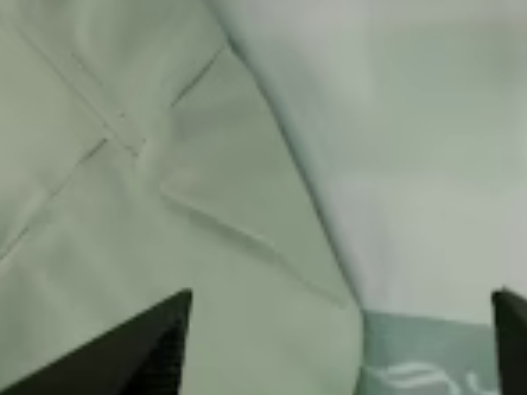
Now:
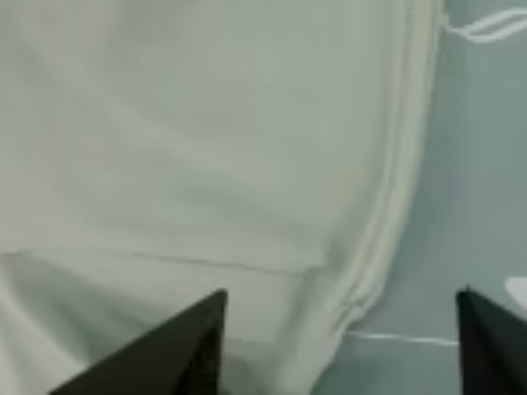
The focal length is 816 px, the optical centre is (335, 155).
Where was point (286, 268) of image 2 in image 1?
out of view
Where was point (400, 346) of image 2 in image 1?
out of view
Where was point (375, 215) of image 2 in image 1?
out of view
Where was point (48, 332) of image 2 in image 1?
out of view
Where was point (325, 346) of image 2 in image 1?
out of view
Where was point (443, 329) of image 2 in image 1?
out of view
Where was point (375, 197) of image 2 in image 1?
out of view
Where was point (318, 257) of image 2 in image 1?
out of view
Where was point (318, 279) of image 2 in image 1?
out of view
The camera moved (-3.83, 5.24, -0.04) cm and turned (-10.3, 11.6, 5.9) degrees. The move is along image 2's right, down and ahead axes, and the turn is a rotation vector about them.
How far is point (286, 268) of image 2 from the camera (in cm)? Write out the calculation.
Same point in image 1: out of view, so can't triangulate
Depth by eye ~ 30.0 cm
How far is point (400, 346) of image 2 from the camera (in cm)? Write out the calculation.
Same point in image 1: out of view, so can't triangulate
Depth by eye ~ 30.1 cm
